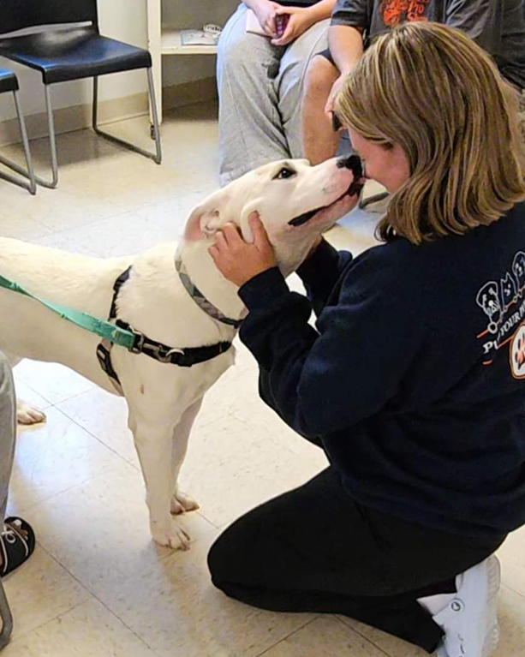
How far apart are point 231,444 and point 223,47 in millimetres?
1899

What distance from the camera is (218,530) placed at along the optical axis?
1867mm

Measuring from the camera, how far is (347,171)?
1.38 meters

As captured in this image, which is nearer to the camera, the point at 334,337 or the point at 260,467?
the point at 334,337

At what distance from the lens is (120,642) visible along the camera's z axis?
1.60 metres

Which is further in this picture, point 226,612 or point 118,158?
point 118,158

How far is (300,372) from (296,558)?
0.41 meters

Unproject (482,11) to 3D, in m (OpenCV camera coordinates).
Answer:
(0.66, -0.95, 2.69)

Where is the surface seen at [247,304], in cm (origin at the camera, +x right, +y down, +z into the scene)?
(-2, -4, 142)

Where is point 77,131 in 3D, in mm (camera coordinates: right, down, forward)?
(-856, -911, 4141)

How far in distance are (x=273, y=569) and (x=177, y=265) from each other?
1.89ft

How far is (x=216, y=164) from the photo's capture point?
3.83 m

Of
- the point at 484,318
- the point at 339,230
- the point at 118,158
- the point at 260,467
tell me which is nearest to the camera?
the point at 484,318

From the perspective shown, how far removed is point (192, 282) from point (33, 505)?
69 centimetres

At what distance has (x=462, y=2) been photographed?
2.72 m

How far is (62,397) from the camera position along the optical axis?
2262mm

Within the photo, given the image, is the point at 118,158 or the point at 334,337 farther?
the point at 118,158

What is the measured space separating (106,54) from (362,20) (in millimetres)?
1087

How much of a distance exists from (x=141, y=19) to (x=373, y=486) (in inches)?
130

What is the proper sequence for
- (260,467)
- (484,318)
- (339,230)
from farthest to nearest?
(339,230) > (260,467) > (484,318)

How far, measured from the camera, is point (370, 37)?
2.96 m

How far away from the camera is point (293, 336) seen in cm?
139

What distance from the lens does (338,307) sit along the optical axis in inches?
52.0
